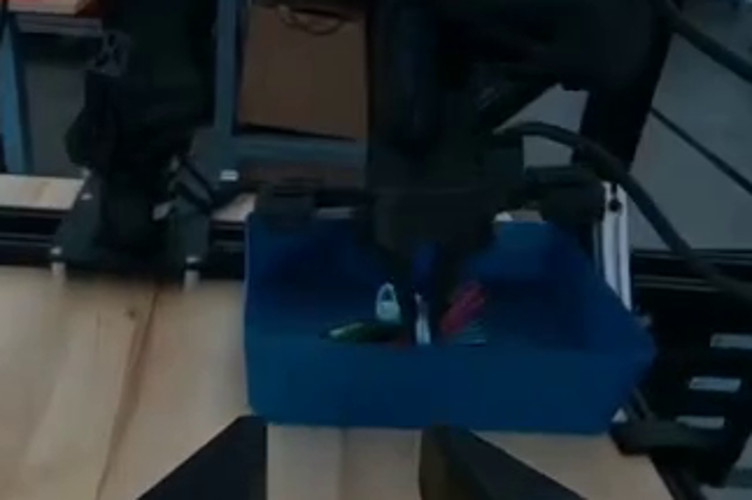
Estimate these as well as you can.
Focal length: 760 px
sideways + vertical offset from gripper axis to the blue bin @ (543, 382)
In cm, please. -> 14.5 cm to the right / 13.1 cm down
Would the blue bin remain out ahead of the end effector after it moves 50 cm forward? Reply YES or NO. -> NO
